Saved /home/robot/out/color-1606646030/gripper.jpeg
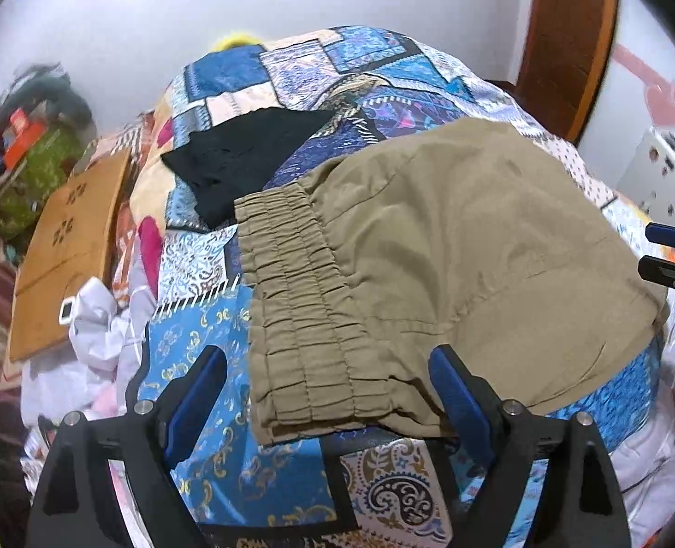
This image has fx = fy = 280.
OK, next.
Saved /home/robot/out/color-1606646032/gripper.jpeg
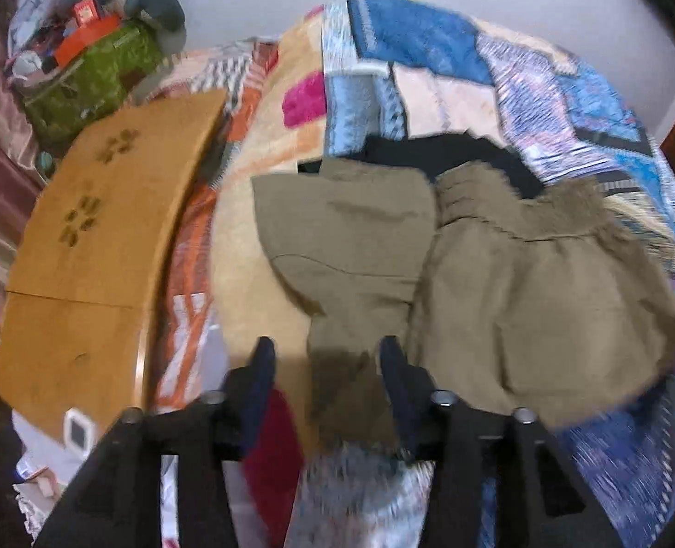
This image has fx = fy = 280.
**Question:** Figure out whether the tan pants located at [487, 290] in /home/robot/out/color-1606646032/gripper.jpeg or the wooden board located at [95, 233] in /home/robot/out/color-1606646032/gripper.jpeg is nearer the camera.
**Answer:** tan pants

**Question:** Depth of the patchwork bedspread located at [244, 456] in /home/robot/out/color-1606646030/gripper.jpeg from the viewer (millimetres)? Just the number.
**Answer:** 111

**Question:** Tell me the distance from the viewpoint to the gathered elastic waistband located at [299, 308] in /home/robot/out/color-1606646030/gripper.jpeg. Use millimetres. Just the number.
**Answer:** 132

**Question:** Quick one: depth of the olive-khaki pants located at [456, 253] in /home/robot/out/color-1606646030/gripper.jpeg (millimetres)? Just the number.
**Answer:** 141

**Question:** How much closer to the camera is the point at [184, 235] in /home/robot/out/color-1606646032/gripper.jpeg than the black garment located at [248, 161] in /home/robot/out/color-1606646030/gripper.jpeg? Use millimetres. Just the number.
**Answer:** 141

